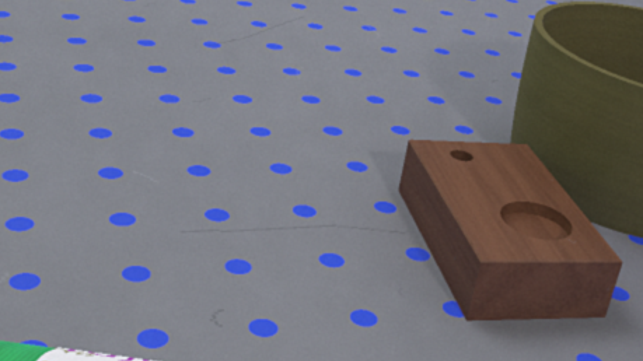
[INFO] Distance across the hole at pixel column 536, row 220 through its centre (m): 0.018
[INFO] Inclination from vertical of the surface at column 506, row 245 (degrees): 90
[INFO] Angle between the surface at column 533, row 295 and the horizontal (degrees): 90
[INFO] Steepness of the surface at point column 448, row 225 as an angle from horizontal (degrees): 89
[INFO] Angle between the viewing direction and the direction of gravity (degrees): 62
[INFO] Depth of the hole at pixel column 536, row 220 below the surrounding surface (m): 0.003
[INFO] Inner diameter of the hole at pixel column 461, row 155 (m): 0.007
